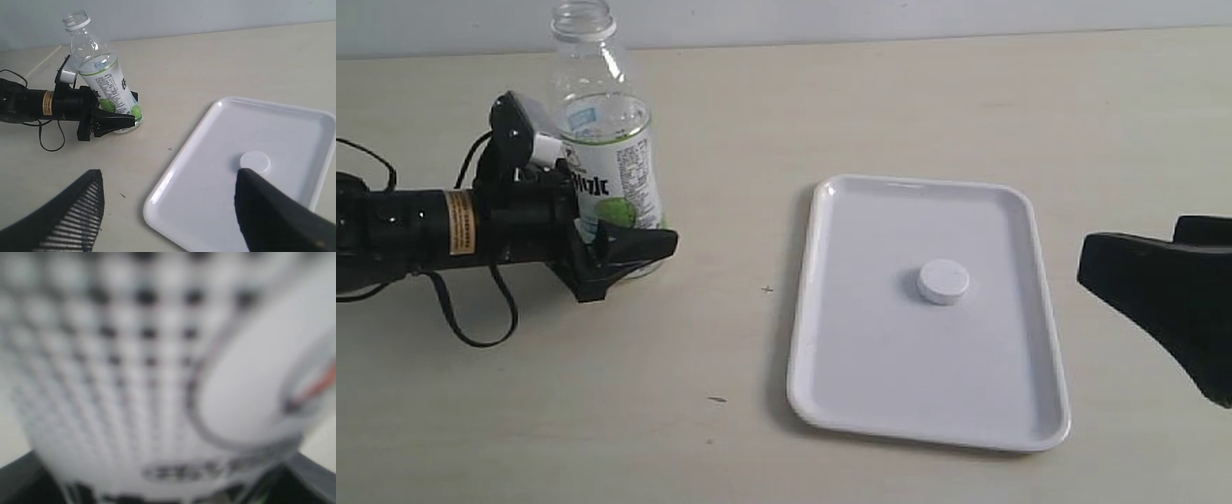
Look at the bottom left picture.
Q: Along the viewing direction, how far away is the point at (311, 439)? Reply in plain English.
A: 6.5 inches from the camera.
Q: Which one is less deep in the scene, the point at (327, 425) or the point at (12, 447)? Reply in plain English.
A: The point at (12, 447), by the look of it.
Q: Tell me the distance from the viewpoint to the point at (315, 451). Reply in plain English.
A: That's 6.2 inches.
Q: How far back from the lens is the point at (323, 432)? Reply in plain English.
A: Somewhere near 6.6 inches.
